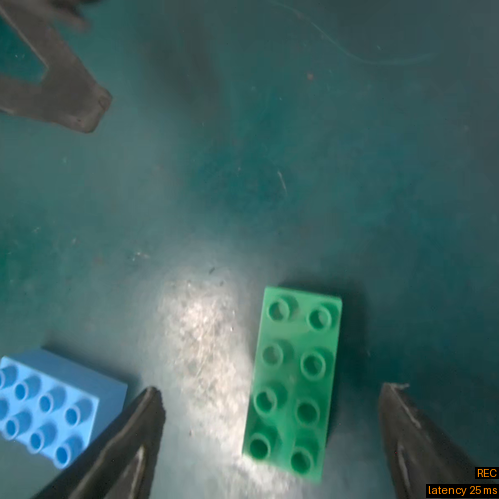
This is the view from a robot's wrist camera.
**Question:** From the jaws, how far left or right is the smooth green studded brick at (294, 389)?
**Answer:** Probably 0.9 cm to the right.

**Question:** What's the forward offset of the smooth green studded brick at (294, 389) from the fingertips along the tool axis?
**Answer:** About 1.5 cm.

